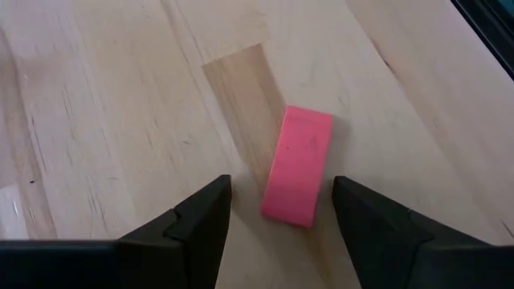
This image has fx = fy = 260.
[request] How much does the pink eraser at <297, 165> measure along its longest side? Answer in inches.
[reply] 1.9 in.
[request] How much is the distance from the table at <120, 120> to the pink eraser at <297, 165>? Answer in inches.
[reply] 3.1 in.
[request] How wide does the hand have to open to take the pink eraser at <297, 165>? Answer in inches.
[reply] 0.8 in.
